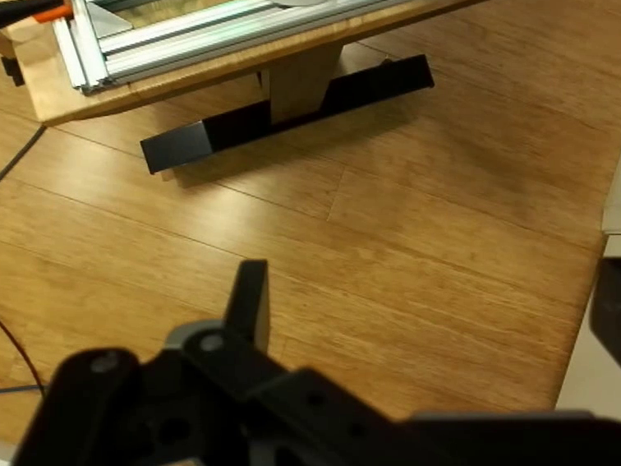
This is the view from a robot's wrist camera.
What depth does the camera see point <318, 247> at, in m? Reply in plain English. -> In camera coordinates, point <318, 247> has a depth of 1.282 m.
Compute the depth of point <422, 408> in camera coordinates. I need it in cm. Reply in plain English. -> The distance between the lens and point <422, 408> is 129.7 cm.
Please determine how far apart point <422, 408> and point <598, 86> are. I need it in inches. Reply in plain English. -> The estimated distance from point <598, 86> to point <422, 408> is 31.7 in.
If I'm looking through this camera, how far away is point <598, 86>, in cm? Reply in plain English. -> Point <598, 86> is at a depth of 131.9 cm.
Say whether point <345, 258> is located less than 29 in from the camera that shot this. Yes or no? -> no
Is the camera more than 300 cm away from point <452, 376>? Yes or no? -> no
